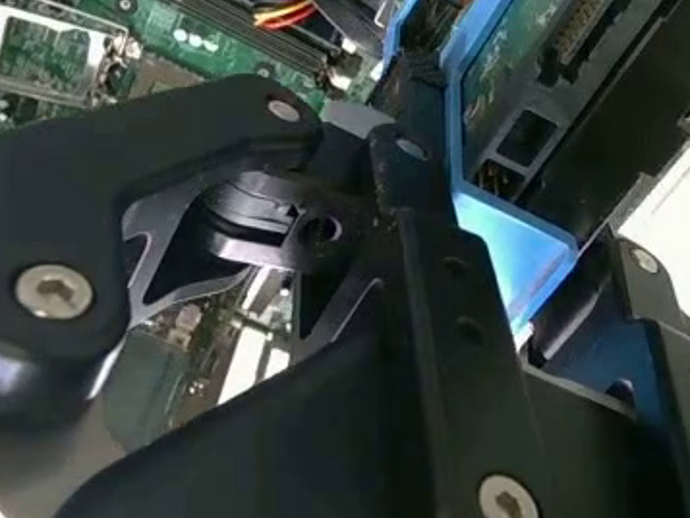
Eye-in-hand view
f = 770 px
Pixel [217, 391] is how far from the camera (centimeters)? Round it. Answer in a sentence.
Pixel [217, 391] appears at a camera distance of 46cm.
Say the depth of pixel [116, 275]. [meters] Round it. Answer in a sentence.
From the viewpoint of this photo, pixel [116, 275] is 0.07m away.
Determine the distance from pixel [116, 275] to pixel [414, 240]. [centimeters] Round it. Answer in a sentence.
In the real scene, pixel [116, 275] and pixel [414, 240] are separated by 3cm, point to point.
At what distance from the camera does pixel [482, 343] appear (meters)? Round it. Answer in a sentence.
Along the camera's viewing axis, pixel [482, 343] is 0.08m out.
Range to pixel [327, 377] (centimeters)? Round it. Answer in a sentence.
In camera coordinates, pixel [327, 377] has a depth of 8cm.
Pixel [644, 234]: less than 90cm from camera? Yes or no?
yes
